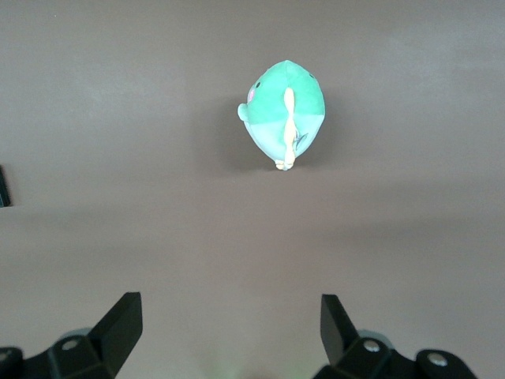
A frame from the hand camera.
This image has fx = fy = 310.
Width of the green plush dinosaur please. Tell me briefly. It's about 4.4 inches across.
